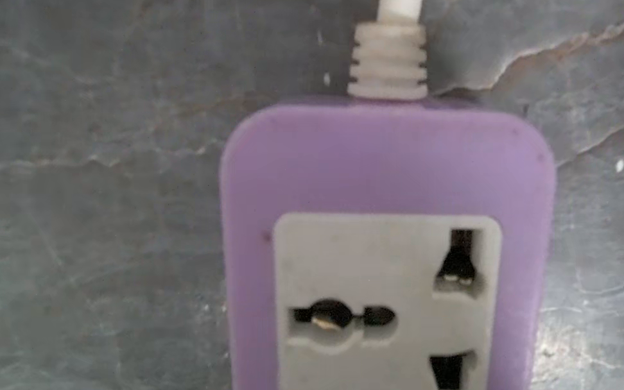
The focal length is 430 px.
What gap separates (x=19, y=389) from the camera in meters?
0.109

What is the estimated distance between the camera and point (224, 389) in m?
0.105

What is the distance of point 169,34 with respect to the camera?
89 mm

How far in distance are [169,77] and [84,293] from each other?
0.159 feet

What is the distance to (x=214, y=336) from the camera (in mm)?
102

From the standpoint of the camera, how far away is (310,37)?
8.6 centimetres

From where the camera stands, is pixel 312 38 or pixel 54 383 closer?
pixel 312 38

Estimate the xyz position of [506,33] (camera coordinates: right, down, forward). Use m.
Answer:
(0.039, -0.030, 0.082)

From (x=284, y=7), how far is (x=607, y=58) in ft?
0.216

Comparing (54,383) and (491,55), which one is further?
(54,383)

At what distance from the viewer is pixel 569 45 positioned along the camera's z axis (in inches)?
3.20

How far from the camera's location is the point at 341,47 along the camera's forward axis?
0.086 meters

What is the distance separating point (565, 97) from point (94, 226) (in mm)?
102

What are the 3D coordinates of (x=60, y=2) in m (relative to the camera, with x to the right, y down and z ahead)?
(-0.045, -0.033, 0.089)

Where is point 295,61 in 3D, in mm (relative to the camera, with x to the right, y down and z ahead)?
(-2, -25, 88)

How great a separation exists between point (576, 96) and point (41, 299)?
0.122 meters

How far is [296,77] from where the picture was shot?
88mm

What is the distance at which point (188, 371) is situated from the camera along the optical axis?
0.343 ft

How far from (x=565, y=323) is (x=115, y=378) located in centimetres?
10.6

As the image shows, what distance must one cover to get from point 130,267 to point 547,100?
95mm
